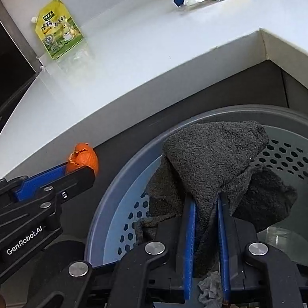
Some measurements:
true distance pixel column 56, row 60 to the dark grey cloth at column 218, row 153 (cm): 71.1
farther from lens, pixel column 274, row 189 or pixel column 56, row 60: pixel column 56, row 60
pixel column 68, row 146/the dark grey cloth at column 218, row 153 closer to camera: dark grey cloth at column 218, row 153
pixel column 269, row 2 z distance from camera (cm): 22.9
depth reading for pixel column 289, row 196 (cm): 14.2
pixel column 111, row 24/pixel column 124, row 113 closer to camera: pixel column 124, row 113
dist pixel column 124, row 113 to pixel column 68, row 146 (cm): 7.6
